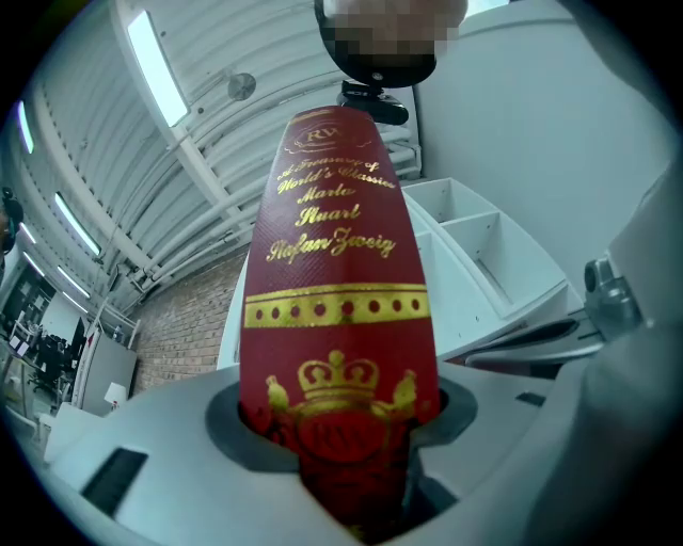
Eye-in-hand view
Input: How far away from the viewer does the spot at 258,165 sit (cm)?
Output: About 125.7 centimetres.
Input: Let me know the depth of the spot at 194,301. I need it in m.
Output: I'd say 1.188 metres.
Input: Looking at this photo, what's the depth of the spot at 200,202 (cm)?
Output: It's about 135.4 centimetres away.
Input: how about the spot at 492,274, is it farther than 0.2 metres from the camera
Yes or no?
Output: Yes.
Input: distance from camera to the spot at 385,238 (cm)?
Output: Around 6.3 centimetres.
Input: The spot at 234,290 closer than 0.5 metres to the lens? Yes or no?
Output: No.
